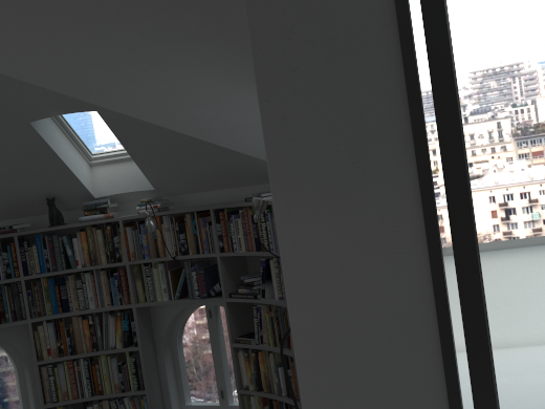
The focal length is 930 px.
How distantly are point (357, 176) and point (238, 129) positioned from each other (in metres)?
1.63

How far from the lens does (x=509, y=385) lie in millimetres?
6050

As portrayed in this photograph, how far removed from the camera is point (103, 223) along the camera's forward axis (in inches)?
321

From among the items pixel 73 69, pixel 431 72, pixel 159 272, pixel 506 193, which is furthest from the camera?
pixel 506 193

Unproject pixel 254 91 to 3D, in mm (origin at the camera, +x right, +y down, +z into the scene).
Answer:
(-89, -536, 4436)

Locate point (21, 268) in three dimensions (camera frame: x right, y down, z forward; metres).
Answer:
(-2.19, 0.56, 8.00)

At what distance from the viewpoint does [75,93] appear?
171 inches

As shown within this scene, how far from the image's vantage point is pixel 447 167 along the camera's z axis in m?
3.25

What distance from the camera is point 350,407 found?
132 inches

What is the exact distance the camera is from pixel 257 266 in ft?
25.5

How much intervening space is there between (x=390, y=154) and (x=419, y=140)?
0.37 feet

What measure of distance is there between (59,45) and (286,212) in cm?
133

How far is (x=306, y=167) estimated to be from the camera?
3321mm

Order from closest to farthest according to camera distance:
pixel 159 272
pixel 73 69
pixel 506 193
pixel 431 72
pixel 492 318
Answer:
pixel 431 72
pixel 73 69
pixel 492 318
pixel 159 272
pixel 506 193

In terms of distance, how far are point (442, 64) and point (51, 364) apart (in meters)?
5.80

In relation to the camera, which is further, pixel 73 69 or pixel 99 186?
pixel 99 186

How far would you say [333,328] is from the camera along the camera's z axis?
11.0 ft

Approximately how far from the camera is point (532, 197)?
19494 millimetres

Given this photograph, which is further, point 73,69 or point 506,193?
point 506,193

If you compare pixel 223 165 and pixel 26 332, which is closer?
pixel 223 165

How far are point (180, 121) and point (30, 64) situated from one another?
34.9 inches

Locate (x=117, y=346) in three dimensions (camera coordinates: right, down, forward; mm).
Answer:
(-1368, 1257, 8135)

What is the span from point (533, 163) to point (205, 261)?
13.0m
